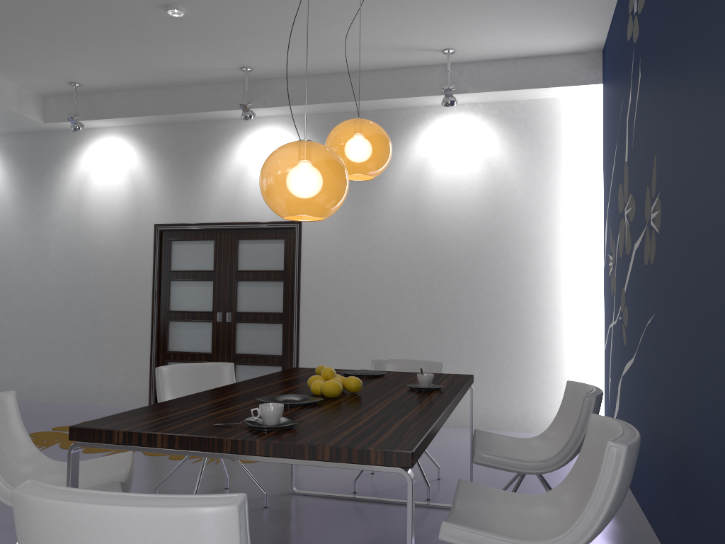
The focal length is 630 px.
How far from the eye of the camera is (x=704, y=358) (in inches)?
94.2

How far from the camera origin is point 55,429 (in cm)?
575

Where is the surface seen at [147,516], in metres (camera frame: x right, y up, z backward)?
(-0.41, -0.47, -1.20)

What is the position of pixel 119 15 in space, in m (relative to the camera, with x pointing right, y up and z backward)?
(-1.98, 2.08, -5.10)

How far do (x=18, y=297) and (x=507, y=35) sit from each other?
621 centimetres

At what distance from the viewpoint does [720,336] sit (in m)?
2.20

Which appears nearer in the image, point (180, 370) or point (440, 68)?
point (180, 370)

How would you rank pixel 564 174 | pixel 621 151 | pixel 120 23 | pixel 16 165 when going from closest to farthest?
pixel 621 151, pixel 120 23, pixel 564 174, pixel 16 165

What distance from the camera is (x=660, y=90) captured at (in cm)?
319

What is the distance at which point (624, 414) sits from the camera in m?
4.39

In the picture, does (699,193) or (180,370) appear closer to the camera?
(699,193)

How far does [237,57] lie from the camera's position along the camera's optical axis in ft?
19.5

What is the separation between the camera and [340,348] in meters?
6.45

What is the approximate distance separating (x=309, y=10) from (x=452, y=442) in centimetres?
378

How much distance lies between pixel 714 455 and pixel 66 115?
7115 mm

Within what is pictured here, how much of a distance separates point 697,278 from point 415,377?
1.58 m

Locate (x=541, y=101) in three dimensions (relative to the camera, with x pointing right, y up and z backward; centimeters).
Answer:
(173, 165, -607)

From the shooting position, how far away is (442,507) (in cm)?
368

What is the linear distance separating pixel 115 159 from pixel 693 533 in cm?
673

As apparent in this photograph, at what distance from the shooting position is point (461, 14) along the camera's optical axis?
4993mm

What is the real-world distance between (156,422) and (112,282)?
18.1ft

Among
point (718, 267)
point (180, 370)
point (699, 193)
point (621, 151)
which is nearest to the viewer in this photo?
point (718, 267)

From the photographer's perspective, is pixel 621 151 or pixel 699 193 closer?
pixel 699 193
